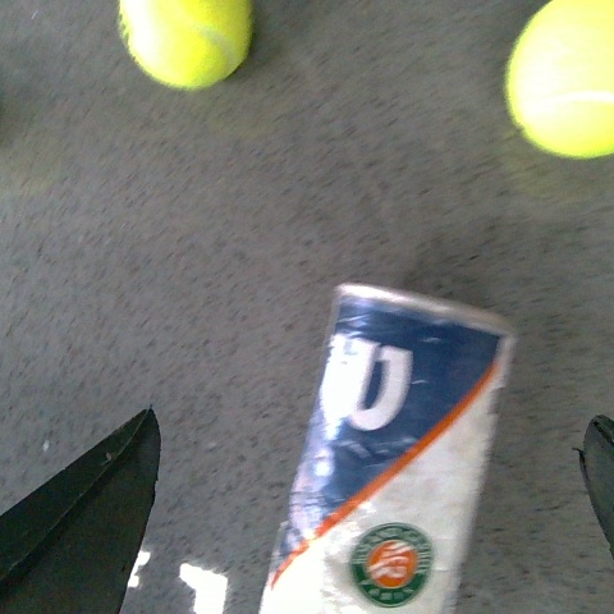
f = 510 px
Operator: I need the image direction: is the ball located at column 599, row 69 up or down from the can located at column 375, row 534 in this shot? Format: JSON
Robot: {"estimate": "up"}
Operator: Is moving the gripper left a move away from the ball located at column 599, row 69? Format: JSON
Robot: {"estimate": true}
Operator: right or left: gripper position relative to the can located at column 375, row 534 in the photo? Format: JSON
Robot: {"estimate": "left"}
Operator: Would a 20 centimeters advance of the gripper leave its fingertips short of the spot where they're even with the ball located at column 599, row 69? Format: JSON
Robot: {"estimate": false}
